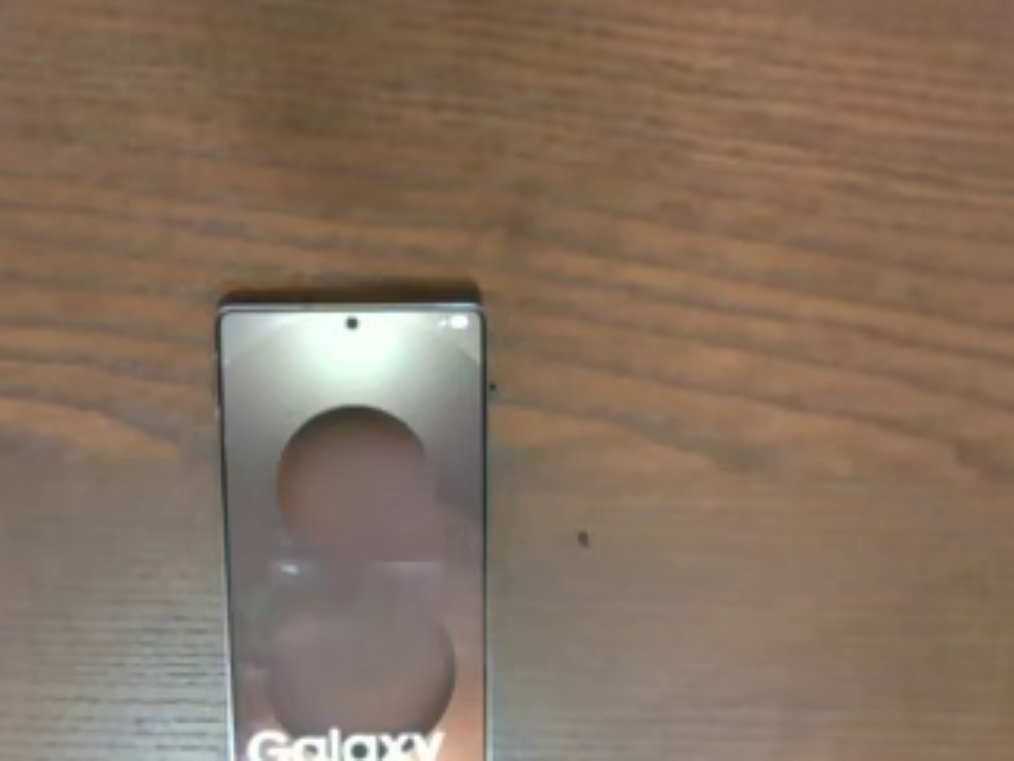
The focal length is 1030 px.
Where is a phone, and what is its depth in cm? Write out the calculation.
Position in the image: (352, 380)
Edge pixels: (225, 581), (484, 577)
Span in pixels = sqrt((484 - 225)^2 + (581 - 577)^2) = 259 px
True span ≈ 7.6 cm
Depth = focal length * true span / span in pixels = 1030 * 7.6 / 259 = 30.2 cm
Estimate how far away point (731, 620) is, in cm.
32.7
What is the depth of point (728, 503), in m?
0.322
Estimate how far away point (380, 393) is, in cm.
29.5
